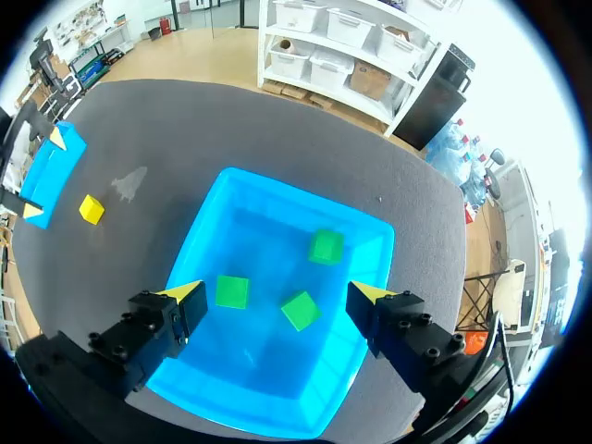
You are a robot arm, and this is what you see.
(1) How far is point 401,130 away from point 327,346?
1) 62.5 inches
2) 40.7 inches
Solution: 1
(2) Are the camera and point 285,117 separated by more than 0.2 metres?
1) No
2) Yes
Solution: 2
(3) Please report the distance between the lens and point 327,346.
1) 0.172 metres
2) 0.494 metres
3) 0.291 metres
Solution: 1
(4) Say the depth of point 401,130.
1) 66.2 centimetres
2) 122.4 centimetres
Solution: 2
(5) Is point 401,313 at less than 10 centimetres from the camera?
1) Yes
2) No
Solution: 1
